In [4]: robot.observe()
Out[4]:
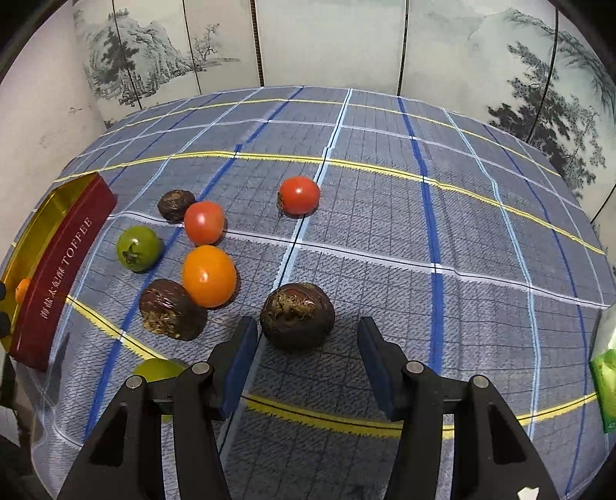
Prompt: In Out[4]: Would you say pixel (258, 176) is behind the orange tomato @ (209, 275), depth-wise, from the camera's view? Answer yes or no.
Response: yes

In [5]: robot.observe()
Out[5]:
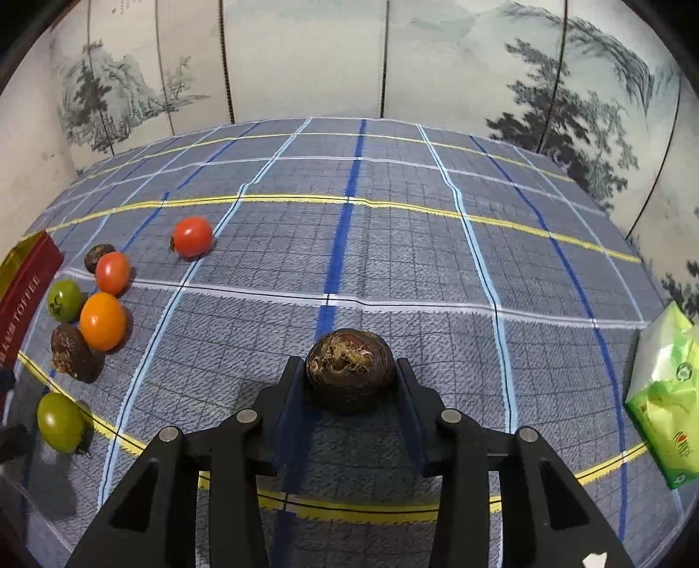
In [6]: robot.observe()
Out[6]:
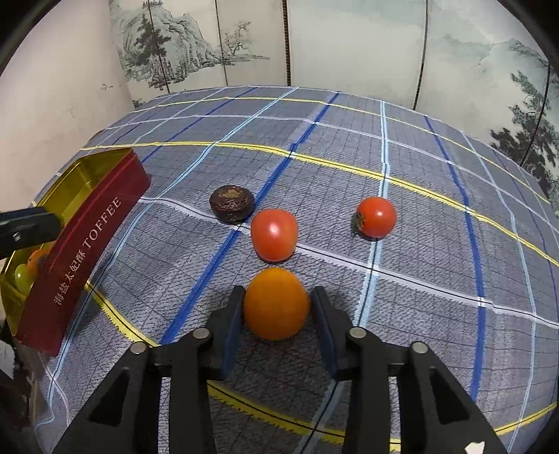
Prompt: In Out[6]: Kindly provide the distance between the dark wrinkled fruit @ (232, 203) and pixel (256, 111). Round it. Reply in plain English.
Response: Estimated: 0.26 m.

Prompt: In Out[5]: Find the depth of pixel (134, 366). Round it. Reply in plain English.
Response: Approximately 0.12 m.

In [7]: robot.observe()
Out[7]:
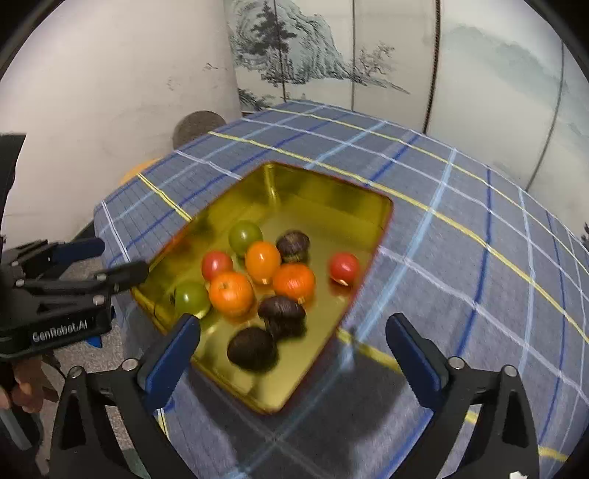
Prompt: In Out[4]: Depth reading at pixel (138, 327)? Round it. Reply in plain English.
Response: Estimated at 0.13 m.

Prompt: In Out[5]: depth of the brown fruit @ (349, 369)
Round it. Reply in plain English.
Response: Somewhere near 0.10 m.

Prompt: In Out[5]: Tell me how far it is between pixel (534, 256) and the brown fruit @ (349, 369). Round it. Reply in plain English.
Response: It comes to 0.19 m.

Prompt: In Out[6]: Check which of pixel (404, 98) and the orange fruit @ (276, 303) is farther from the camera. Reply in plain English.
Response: Pixel (404, 98) is the more distant one.

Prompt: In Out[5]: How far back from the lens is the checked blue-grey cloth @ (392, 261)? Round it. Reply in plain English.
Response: Depth: 0.18 m.

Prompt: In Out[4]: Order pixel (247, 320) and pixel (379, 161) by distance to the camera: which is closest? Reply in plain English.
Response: Pixel (247, 320).

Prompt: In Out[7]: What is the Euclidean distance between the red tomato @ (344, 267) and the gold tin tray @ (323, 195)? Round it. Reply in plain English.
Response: approx 0.11 m

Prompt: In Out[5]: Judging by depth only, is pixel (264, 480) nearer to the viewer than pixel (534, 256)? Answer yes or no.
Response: yes

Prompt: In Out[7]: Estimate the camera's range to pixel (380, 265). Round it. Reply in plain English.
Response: Close to 0.23 m.

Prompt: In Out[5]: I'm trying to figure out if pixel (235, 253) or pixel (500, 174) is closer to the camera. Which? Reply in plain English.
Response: Pixel (235, 253) is closer to the camera.

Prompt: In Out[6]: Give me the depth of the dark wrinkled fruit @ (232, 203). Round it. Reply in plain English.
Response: Depth: 0.15 m.

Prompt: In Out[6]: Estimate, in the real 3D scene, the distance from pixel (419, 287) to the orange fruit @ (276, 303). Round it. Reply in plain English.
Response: Roughly 0.10 m in a straight line.

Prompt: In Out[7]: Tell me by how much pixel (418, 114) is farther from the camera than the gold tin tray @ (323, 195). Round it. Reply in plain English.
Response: My estimate is 0.40 m.

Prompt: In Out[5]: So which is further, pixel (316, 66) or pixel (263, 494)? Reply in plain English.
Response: Pixel (316, 66), it's more distant.

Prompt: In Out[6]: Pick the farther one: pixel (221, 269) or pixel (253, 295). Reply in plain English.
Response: I'd go with pixel (221, 269).

